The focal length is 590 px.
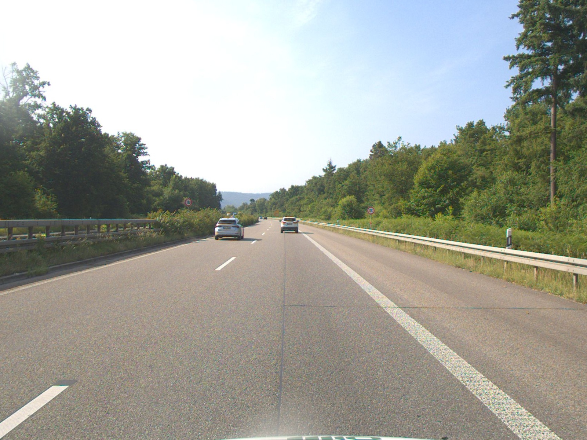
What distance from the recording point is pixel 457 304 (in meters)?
10.8

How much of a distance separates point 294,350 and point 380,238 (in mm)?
30404

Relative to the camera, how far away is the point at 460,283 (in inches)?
562

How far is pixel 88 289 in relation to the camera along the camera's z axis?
1250 centimetres

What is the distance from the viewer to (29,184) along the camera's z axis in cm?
7277

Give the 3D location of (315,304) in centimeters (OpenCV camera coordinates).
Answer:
(39, 145, 1057)

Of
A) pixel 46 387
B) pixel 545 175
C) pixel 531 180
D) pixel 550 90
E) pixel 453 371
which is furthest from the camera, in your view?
pixel 531 180

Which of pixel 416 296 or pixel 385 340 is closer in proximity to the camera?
pixel 385 340

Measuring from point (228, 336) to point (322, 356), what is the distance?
5.43ft

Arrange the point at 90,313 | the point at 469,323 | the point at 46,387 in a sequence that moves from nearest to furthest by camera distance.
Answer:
the point at 46,387 → the point at 469,323 → the point at 90,313

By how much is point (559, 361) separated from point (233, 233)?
1284 inches

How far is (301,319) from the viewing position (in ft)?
30.0

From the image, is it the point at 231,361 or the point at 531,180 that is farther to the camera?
the point at 531,180

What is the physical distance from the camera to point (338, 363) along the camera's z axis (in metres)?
6.33

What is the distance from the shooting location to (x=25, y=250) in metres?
15.6

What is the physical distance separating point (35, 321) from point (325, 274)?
9010 mm

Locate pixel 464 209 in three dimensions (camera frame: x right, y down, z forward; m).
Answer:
(18.69, -1.05, 64.41)

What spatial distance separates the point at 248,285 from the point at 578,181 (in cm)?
4422

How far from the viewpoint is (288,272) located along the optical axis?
16773 mm

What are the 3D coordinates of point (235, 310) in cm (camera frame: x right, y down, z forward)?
(-97, 145, 1003)

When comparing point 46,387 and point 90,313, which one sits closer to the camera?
point 46,387

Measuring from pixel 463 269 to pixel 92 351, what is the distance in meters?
14.0

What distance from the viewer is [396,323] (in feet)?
28.9
